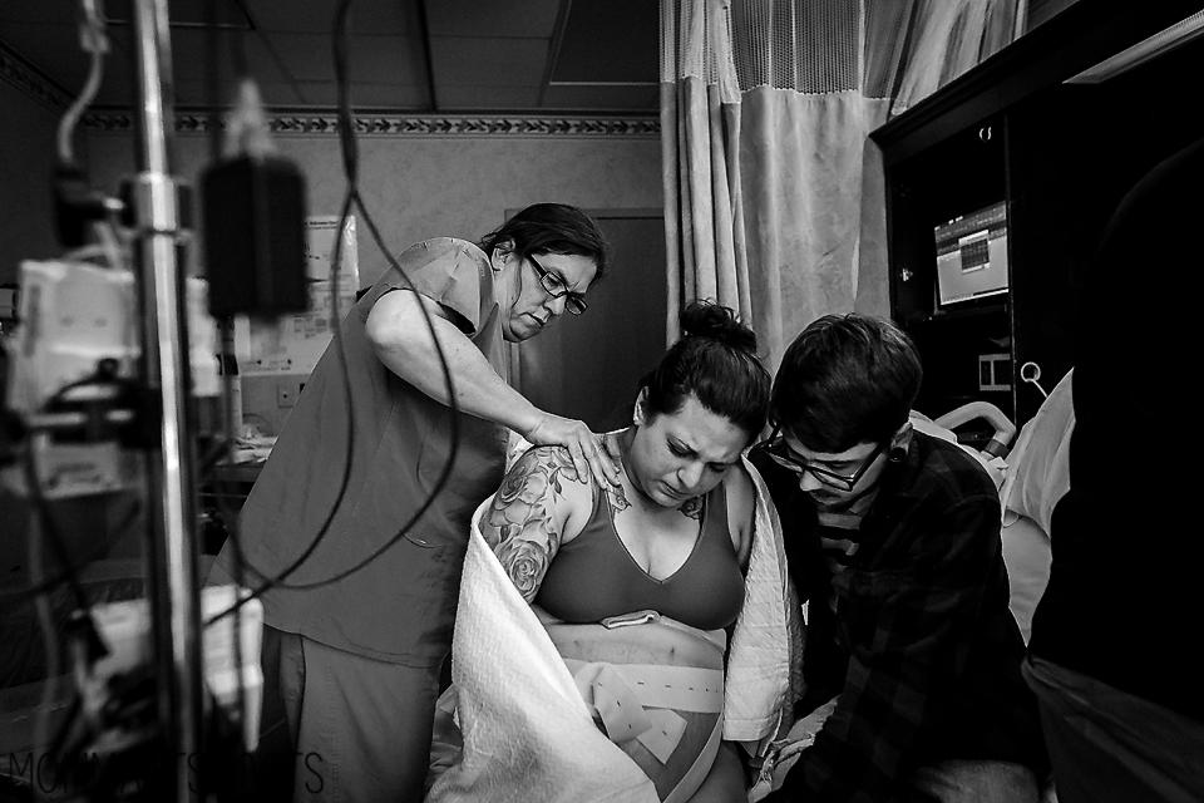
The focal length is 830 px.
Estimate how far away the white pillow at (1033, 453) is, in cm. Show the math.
Edge pixels: (1070, 369), (1036, 525)
Real span ~ 30.4 cm
Apparent span = sqrt((1070 - 1036)**2 + (525 - 369)**2) = 160 px
Distance from the camera = focal length * real span / apparent span = 830 * 30.4 / 160 = 157.7 cm
